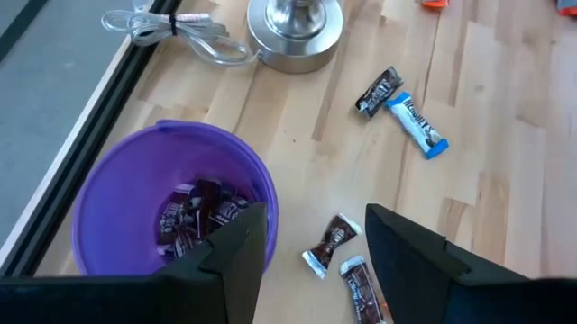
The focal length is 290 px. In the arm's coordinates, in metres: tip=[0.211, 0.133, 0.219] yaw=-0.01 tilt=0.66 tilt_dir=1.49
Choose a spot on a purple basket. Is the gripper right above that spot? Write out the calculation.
Purple basket: at (177, 151)
Where the gripper would land: (290, 244)
Error right in the image ≈ -0.108 m
Error up in the image ≈ 0.079 m
Image right, in the arm's axes = (cos(yaw), sin(yaw)) = (cos(-0.01), sin(-0.01)) = (1.000, -0.010)
Image up, in the arm's axes = (-sin(yaw), cos(yaw)) = (0.010, 1.000)
Move = error right × image right + error up × image up = -0.108 × (1.000, -0.010) + 0.079 × (0.010, 1.000) = (-0.107, 0.080) m
New position = tip + move = (0.211, 0.133) + (-0.107, 0.080) = (0.104, 0.213) m
Length of the move = √((-0.107)² + 0.080²) = 0.134 m
Lined up (within 0.02 m)? 0.134 ≥ 0.02, so no
